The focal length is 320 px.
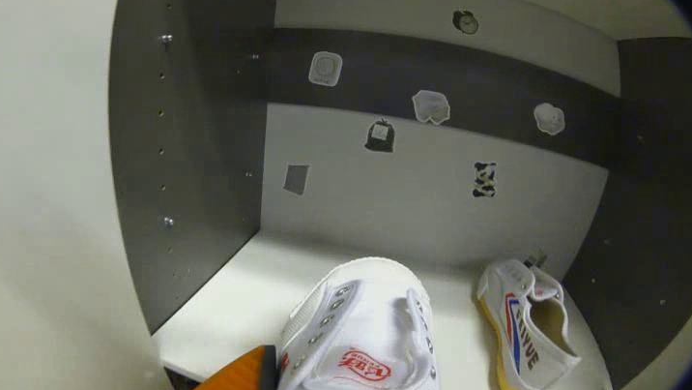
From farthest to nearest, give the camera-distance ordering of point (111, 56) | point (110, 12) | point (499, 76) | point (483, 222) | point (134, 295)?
point (483, 222)
point (499, 76)
point (134, 295)
point (111, 56)
point (110, 12)

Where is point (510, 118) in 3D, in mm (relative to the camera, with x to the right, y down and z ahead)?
(211, -106, 338)

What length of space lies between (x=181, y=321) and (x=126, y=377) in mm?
89

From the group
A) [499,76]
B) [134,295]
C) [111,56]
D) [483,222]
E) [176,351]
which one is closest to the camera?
[111,56]

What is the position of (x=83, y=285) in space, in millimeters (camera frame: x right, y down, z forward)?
(-140, 57, 116)

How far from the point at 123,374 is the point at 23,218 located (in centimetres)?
16.3

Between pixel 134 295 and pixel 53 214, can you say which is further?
pixel 134 295

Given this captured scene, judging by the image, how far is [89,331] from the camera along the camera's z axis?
119 mm

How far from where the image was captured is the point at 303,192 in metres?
0.41

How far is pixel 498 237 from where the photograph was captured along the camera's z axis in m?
0.39

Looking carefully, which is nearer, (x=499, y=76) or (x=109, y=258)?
(x=109, y=258)

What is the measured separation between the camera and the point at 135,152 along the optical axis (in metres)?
0.16

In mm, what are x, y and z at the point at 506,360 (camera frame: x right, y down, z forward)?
(156, 162, 214)

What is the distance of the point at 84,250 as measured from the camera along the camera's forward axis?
11.7 centimetres

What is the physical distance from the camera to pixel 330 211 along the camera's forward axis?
41.6 centimetres

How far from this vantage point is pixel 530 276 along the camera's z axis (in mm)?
268

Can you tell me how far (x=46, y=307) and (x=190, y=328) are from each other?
161 millimetres

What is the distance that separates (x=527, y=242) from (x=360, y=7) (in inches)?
16.23

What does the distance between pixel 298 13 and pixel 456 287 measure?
0.44 meters

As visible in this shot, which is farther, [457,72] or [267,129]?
[267,129]

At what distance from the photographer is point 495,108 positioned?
13.27 inches

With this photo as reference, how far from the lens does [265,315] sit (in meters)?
0.27
